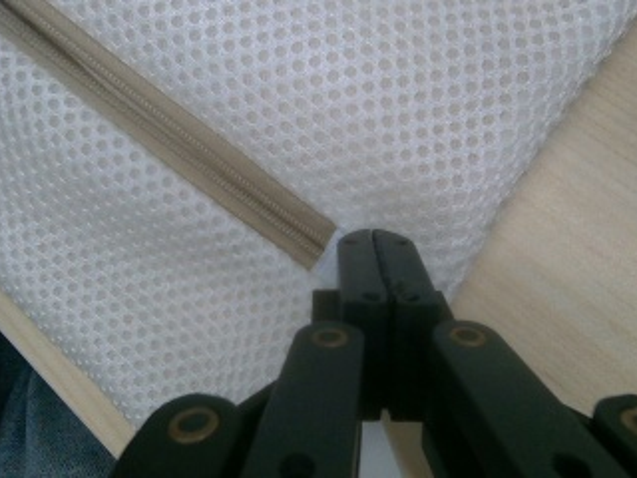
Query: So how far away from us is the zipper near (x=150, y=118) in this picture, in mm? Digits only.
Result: 117
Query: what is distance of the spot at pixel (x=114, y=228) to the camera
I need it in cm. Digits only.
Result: 11.6
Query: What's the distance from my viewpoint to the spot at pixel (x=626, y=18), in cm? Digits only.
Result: 9.8
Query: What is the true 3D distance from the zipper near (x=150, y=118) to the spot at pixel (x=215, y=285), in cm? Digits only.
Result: 4.9
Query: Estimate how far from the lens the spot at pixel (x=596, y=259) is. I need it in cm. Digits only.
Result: 10.1
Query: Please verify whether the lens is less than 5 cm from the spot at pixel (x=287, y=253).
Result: No.
